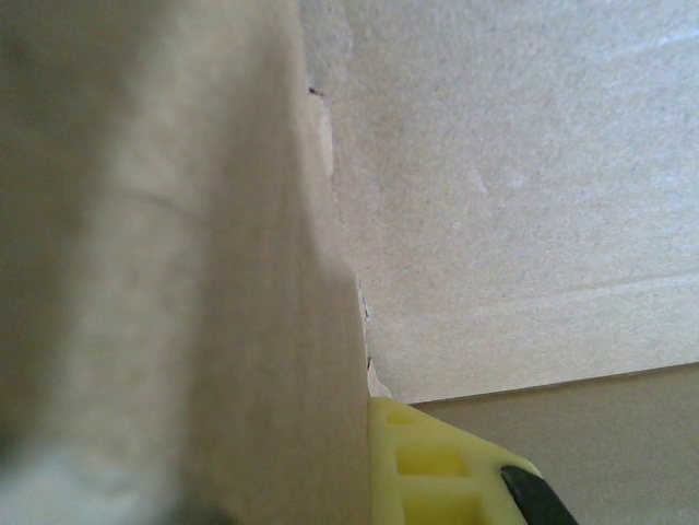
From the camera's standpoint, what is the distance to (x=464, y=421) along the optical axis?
16.3 centimetres

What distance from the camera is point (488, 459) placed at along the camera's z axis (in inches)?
2.54

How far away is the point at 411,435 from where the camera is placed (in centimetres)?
7.3

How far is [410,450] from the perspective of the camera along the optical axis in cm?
7.1

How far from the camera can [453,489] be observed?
5.9 cm

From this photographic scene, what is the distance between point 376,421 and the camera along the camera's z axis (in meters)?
0.078
